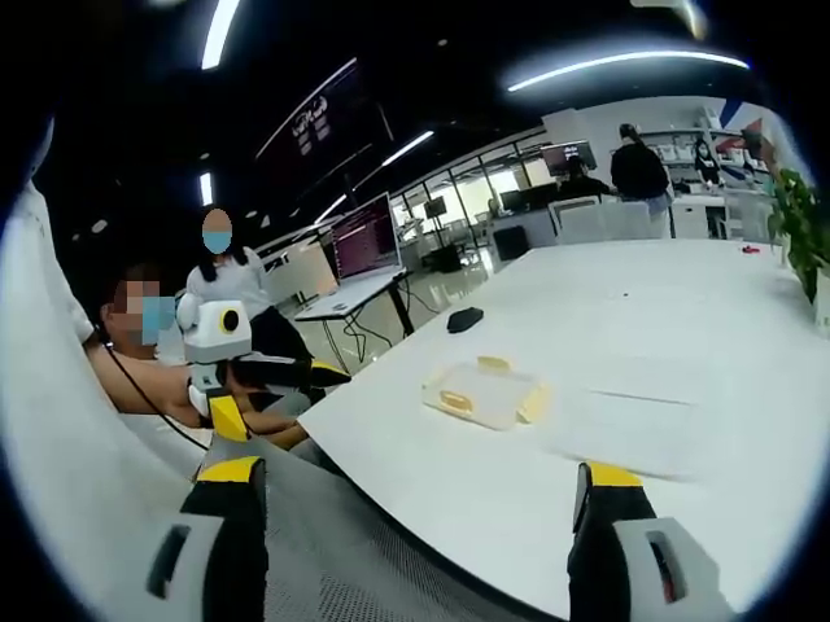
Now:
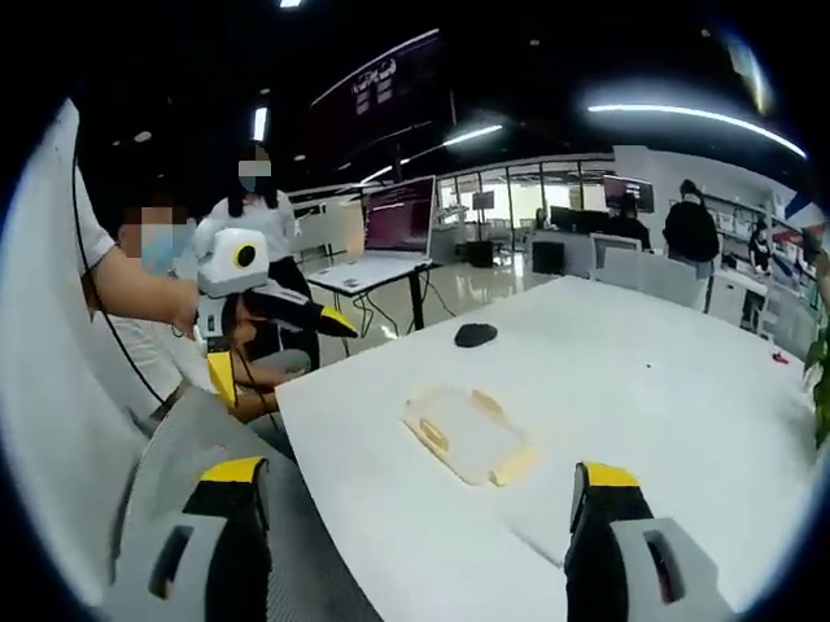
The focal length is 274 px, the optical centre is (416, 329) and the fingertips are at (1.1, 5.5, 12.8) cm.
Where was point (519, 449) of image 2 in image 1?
[534, 389]
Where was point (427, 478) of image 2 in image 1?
[462, 438]
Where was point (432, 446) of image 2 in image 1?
[457, 412]
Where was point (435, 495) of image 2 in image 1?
[473, 449]
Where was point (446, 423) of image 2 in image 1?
[463, 391]
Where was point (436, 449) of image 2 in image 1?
[461, 412]
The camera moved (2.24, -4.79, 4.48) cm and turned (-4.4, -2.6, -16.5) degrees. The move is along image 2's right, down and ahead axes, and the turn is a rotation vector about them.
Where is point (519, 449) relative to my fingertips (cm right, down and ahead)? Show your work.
Same point in image 1: (534, 389)
Lens distortion: too large to triangulate
Depth ≈ 30.6 cm
Right of the camera ≈ 13.1 cm
Down from the camera ≈ 15.3 cm
Offset = (right, down, depth) - fingertips = (13.1, 15.3, 30.6) - (1.1, 5.5, 12.8) = (12.0, 9.8, 17.8) cm
Between the fingers? no
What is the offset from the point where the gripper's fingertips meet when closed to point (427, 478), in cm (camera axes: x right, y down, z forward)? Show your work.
Same point in image 1: (462, 438)
Lens distortion: too large to triangulate
Depth ≈ 28.8 cm
Right of the camera ≈ 1.3 cm
Down from the camera ≈ 17.6 cm
Offset = (right, down, depth) - fingertips = (1.3, 17.6, 28.8) - (1.1, 5.5, 12.8) = (0.2, 12.1, 16.0) cm
Between the fingers? no
